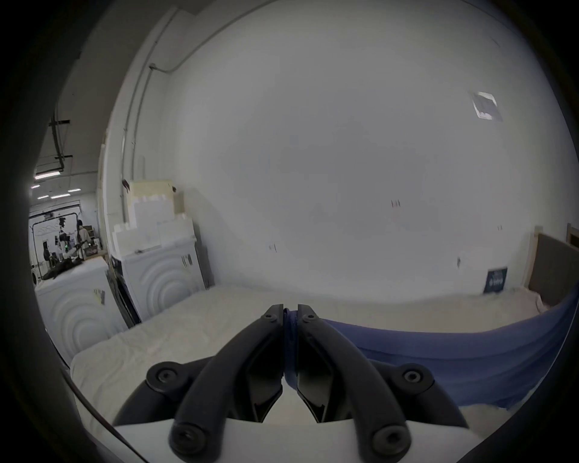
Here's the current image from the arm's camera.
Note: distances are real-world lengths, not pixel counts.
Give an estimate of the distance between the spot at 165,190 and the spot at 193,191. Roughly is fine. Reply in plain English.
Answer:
Measured in 3D, the distance from the spot at 165,190 to the spot at 193,191 is 9 in.
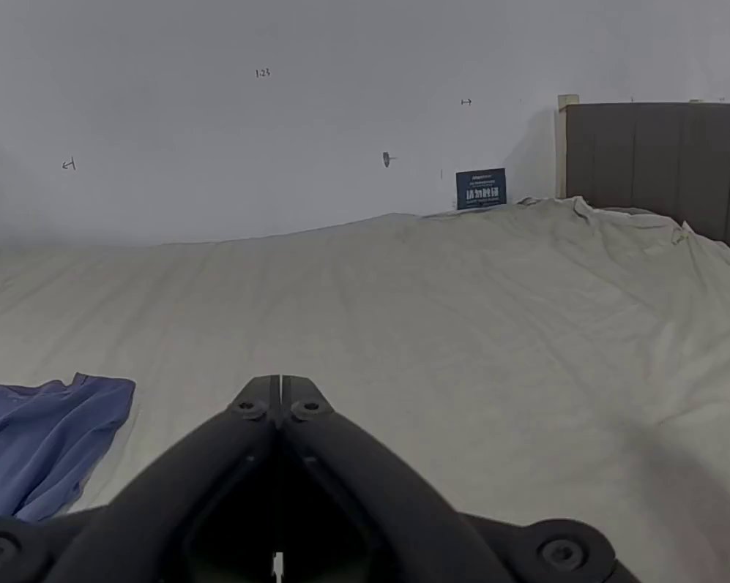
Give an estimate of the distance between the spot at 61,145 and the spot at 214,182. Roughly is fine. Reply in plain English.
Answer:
Measured in 3D, the distance from the spot at 61,145 to the spot at 214,182 is 20 in.
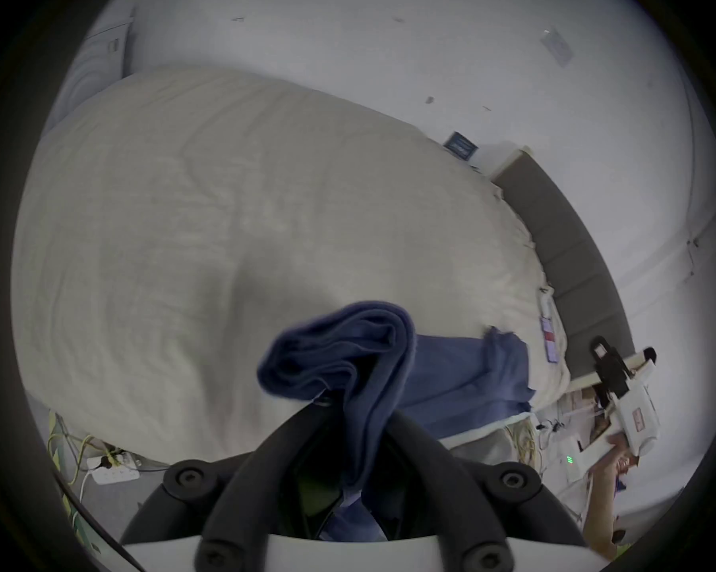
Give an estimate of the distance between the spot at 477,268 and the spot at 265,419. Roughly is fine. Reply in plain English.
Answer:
Measured in 3D, the distance from the spot at 477,268 to the spot at 265,419 is 21 in.
